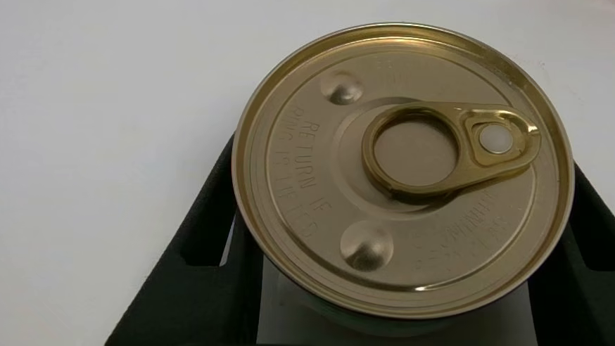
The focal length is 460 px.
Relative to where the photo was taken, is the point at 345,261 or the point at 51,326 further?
the point at 51,326

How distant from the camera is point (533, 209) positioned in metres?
0.08

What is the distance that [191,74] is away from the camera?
0.509 ft

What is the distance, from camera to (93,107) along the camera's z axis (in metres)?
0.15

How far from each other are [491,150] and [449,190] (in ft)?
0.04

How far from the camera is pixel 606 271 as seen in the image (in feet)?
0.27

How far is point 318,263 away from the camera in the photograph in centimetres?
8.0

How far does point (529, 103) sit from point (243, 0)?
11.6 cm

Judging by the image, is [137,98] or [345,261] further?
[137,98]

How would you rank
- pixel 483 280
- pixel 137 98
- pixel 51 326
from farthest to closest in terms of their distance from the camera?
1. pixel 137 98
2. pixel 51 326
3. pixel 483 280

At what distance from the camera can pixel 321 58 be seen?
99 millimetres

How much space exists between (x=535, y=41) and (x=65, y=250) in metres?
0.16

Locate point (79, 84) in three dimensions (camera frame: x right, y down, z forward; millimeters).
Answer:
(-76, -30, 159)

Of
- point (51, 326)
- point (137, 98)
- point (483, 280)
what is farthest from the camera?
point (137, 98)

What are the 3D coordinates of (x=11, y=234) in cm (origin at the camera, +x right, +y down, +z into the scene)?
(-8.2, 1.7, 13.5)

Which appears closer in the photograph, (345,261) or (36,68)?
(345,261)

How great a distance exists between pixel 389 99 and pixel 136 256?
0.08 metres

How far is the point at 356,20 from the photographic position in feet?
0.52

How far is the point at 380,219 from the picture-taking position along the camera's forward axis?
0.269ft

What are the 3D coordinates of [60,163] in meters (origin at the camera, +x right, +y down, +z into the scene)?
(-0.074, -0.003, 0.145)

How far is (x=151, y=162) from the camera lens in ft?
0.46

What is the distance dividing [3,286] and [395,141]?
0.362ft

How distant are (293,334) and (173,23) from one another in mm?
117
